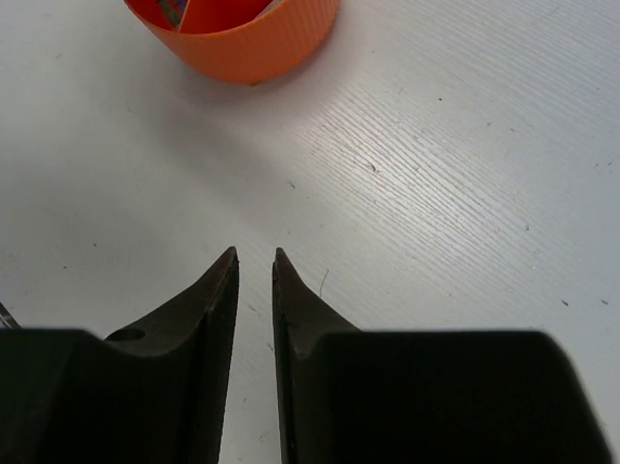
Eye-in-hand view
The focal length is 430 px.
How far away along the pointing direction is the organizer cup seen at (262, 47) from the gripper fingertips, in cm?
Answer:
16.7 centimetres
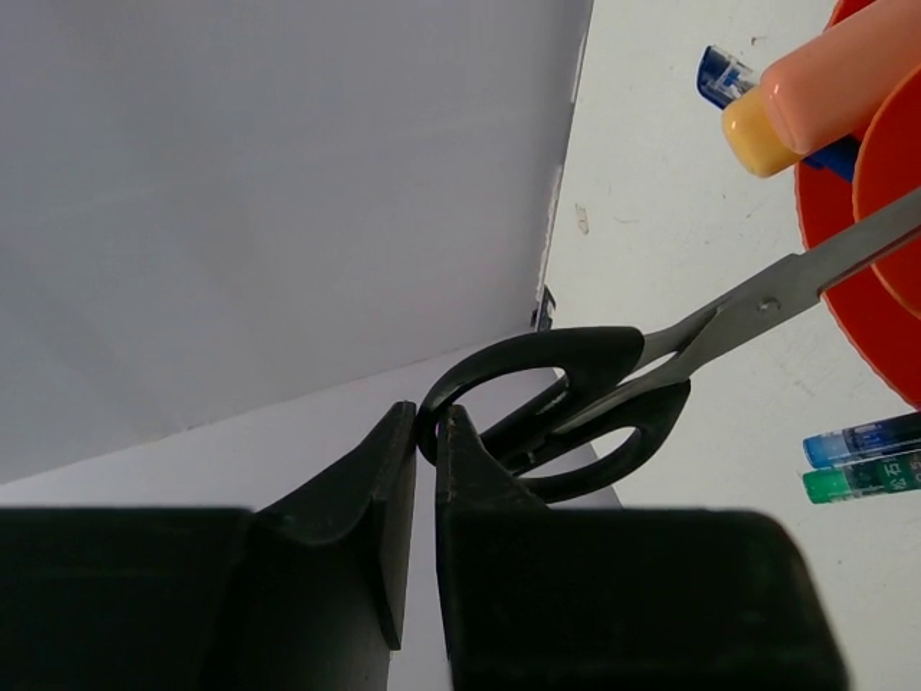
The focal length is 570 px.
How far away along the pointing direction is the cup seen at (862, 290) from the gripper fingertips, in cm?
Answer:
4.1 centimetres
